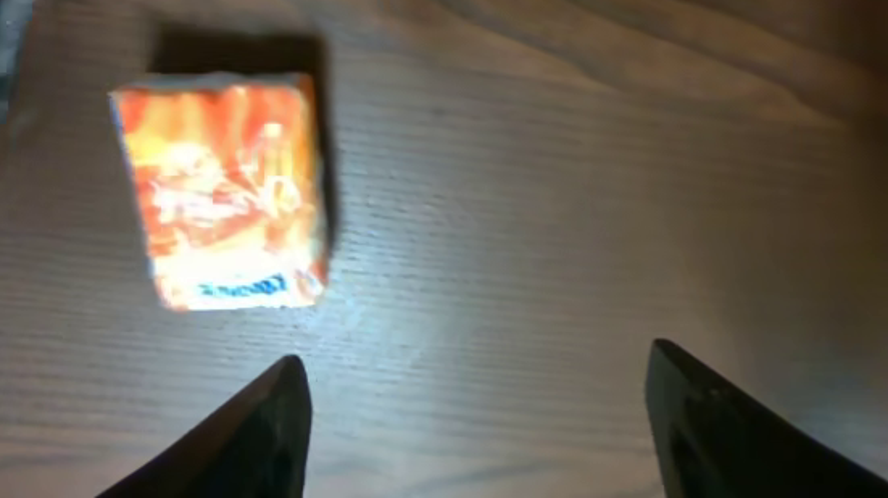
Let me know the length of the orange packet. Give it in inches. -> 2.9
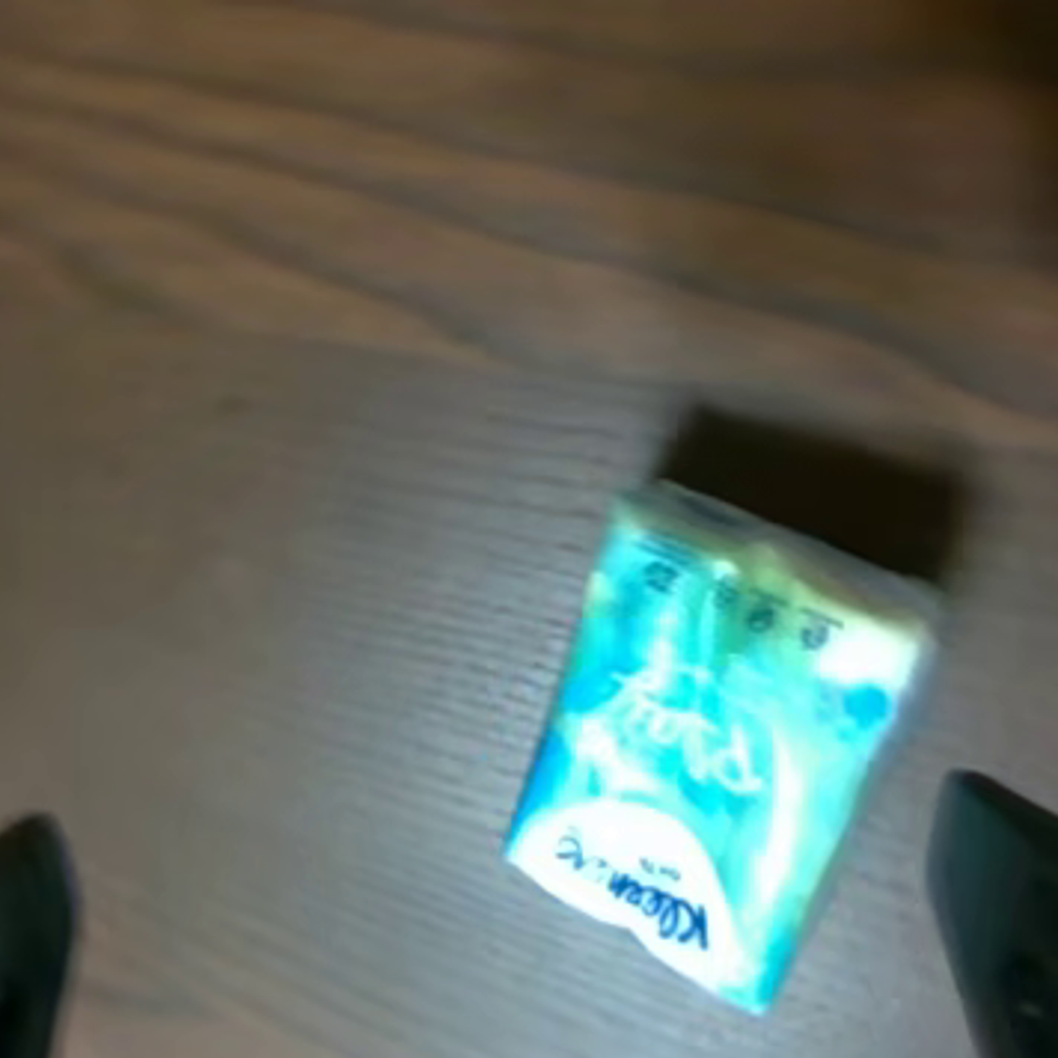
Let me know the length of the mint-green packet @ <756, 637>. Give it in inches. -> 2.8
